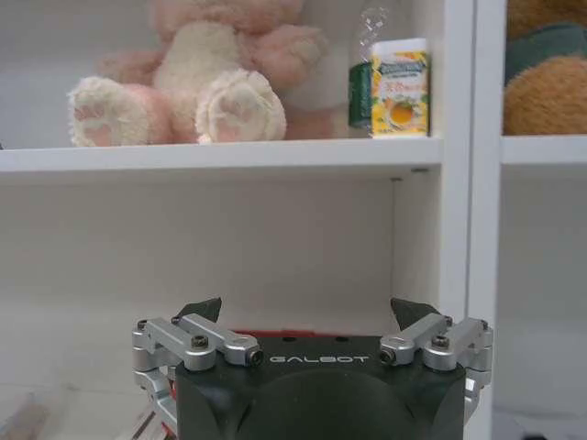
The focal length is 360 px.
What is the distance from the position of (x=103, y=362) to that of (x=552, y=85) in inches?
25.66

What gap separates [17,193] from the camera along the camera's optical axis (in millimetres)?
565

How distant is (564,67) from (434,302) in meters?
0.18

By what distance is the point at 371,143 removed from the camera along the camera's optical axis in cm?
24.9

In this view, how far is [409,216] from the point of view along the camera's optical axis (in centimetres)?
36.9

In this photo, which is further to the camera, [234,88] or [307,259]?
[307,259]

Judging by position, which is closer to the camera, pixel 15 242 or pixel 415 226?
pixel 415 226

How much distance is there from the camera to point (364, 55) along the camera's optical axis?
33.9 cm

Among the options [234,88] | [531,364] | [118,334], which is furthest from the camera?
[118,334]

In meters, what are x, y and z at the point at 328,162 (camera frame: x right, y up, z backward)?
(0.028, 0.043, -0.255)

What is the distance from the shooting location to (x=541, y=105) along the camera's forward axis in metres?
0.24

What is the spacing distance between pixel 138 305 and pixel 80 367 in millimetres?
149

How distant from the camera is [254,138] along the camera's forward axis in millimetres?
288

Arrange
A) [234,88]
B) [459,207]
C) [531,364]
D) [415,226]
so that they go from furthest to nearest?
[531,364], [415,226], [234,88], [459,207]

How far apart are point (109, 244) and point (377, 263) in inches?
15.73

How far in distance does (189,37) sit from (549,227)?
492mm

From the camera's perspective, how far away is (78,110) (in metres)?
0.30

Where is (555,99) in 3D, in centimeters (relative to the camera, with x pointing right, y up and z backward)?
(18.1, 8.4, -24.1)

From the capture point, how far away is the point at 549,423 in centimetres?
44.8

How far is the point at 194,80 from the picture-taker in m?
0.36

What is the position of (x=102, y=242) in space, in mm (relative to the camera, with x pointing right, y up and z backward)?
(-286, -30, -548)

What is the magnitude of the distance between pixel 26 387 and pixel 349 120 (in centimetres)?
65.1

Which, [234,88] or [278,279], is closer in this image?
[234,88]
